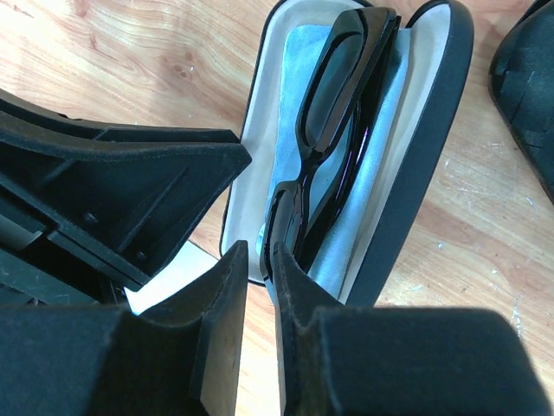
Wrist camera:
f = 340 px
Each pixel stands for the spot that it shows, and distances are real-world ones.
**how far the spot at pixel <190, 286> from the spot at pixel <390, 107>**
A string stretched from the spot at pixel <190, 286> to the spot at pixel <390, 107> would measure 102 millimetres.

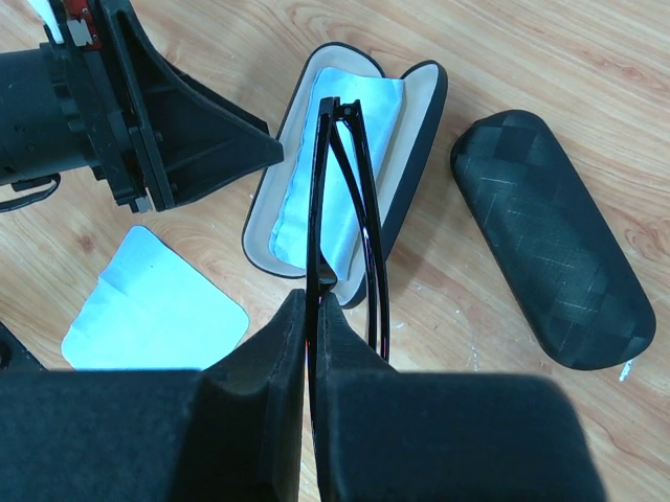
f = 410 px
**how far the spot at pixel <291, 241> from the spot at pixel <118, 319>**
A string stretched from the spot at pixel <291, 241> to the spot at pixel <118, 319> would measure 175 millimetres.

